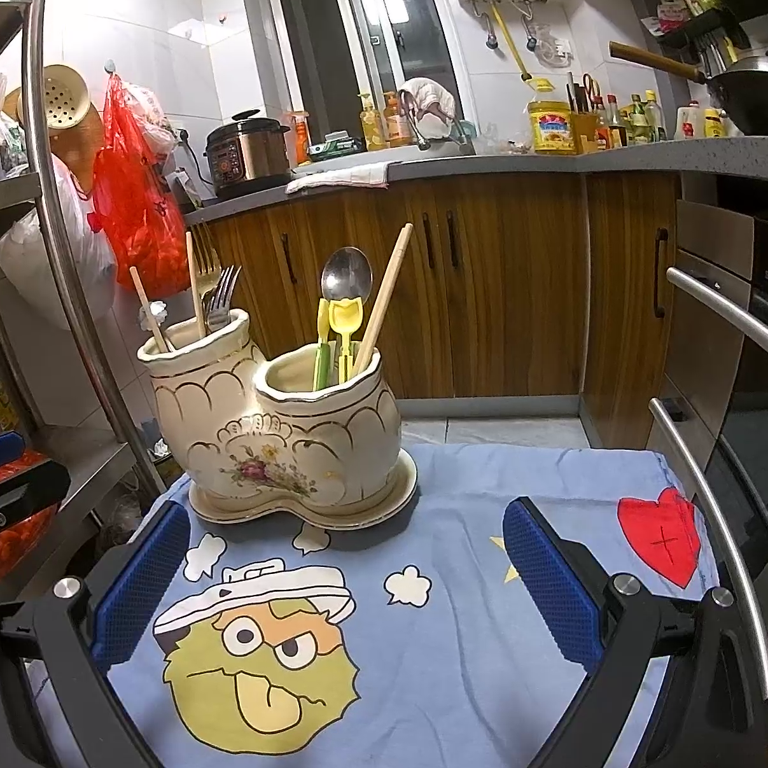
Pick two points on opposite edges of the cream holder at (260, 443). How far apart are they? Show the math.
Real size ≈ 15.2 cm
Edge pixels: (244, 311), (313, 523)
Apparent size = √((313 − 244)² + (523 − 311)²) = 223 px
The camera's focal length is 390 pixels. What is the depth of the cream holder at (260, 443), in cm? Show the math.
Depth = focal length × real size / apparent size = 390 × 15.2 / 223 = 26.6 cm
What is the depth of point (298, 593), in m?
0.233
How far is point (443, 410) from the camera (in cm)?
121.9
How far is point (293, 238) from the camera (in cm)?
104.5
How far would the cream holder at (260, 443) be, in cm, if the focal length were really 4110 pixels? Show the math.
Depth = focal length × real size / apparent size = 4110 × 15.2 / 223 = 280.1 cm
